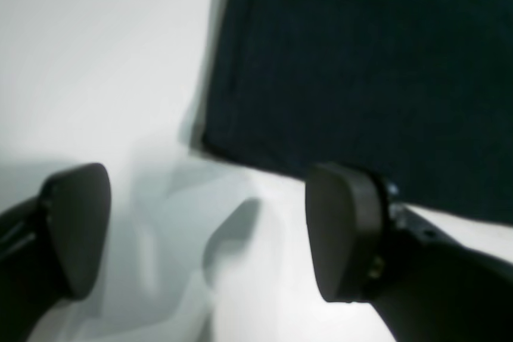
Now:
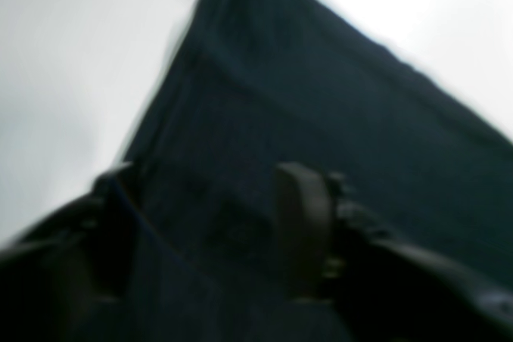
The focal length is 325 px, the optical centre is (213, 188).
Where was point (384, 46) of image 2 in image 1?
out of view
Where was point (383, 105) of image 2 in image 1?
out of view
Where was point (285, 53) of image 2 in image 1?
out of view
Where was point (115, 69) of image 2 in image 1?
out of view
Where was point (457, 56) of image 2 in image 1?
out of view
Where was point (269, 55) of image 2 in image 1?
out of view
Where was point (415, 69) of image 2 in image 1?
out of view
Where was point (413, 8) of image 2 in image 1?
out of view
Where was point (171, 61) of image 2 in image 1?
out of view
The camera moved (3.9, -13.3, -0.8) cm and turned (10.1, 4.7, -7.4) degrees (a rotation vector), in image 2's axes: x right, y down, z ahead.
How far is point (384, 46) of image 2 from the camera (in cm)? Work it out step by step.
Same point in image 1: out of view, so can't triangulate
Depth by eye ≈ 31.2 cm
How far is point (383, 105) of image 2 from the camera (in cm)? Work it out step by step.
Same point in image 1: out of view, so can't triangulate
Depth by eye ≈ 28.9 cm
